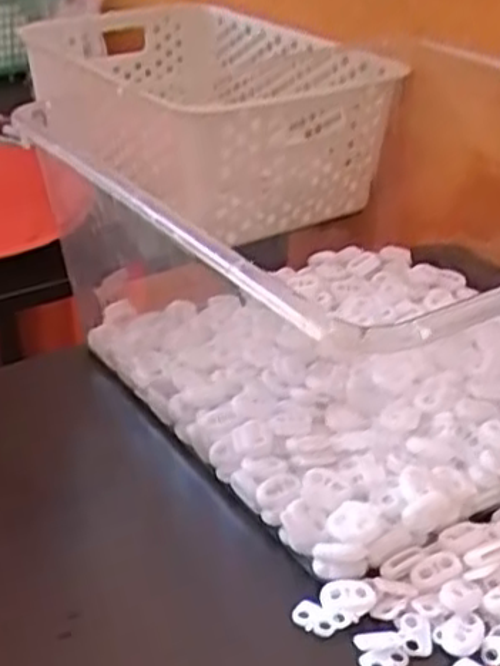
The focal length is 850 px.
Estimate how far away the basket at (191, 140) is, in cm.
74.6
